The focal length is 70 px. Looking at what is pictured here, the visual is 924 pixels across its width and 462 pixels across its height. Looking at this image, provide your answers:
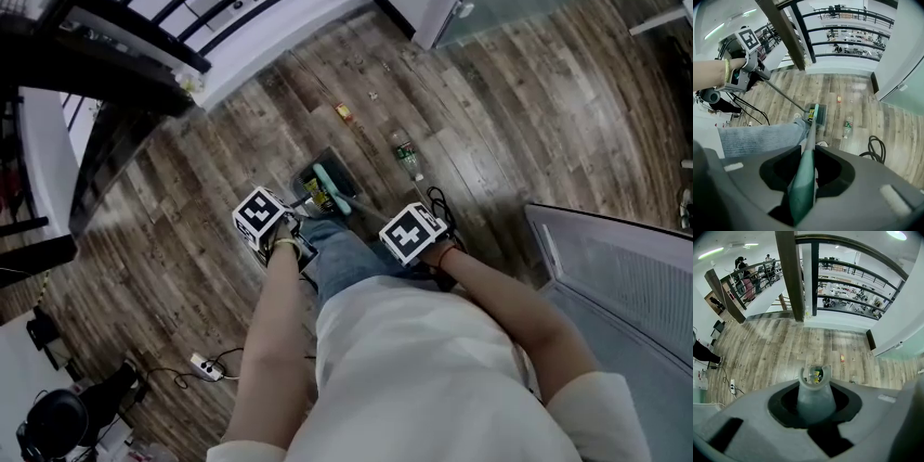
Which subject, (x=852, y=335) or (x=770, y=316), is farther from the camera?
(x=770, y=316)

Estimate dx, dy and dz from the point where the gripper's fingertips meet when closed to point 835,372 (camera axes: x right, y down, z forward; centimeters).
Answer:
(30.2, 25.4, 62.9)

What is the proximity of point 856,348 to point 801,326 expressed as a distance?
2.943 feet

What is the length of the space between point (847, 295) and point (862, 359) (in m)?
7.017

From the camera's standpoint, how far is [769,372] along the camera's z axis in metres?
0.768

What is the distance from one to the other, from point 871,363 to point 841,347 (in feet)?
1.694

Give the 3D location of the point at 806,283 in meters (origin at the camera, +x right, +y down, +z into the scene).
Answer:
(-0.032, -0.807, 0.686)

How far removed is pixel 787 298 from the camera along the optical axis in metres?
3.691

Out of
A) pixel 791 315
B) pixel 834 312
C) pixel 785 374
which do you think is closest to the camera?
pixel 785 374

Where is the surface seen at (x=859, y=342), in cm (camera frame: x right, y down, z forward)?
(76.9, -5.7, 88.6)

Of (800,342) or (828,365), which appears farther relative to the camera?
(800,342)

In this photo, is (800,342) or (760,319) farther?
(760,319)

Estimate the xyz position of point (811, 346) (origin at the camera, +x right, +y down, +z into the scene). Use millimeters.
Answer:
(39, 3, 895)

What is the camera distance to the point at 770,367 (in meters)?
0.795

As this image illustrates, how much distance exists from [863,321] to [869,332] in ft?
0.748

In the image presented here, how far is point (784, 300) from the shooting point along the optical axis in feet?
11.507

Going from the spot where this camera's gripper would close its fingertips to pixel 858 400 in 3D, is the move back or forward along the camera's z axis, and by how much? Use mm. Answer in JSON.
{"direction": "back", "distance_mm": 63}

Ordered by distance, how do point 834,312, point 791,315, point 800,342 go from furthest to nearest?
point 791,315
point 834,312
point 800,342

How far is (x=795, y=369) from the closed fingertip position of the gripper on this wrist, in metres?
0.722

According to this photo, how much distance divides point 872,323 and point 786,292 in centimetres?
446.5

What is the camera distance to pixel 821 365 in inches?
30.91

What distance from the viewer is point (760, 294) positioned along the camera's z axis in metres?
1.699

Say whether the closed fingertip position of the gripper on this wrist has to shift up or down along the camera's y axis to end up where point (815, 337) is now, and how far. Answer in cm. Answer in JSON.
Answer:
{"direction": "up", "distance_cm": 17.7}

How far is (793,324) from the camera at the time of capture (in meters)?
1.082

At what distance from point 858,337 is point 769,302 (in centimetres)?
295.4

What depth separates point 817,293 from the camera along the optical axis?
66.9 cm

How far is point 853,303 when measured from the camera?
479.5 centimetres
